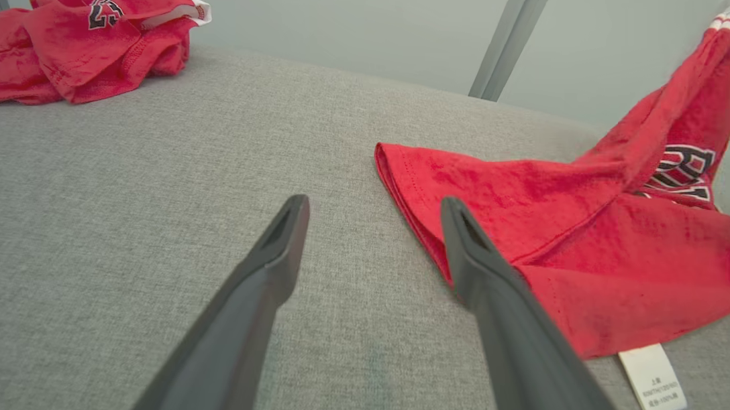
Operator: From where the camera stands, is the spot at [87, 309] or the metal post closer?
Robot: Going with the spot at [87, 309].
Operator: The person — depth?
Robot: I can't see the person here.
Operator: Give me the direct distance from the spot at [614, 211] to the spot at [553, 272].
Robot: I get 8.5 centimeters.
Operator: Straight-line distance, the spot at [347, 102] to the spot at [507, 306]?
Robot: Around 27.4 centimeters, point to point.
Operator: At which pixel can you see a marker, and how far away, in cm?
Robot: I can't spot any marker.
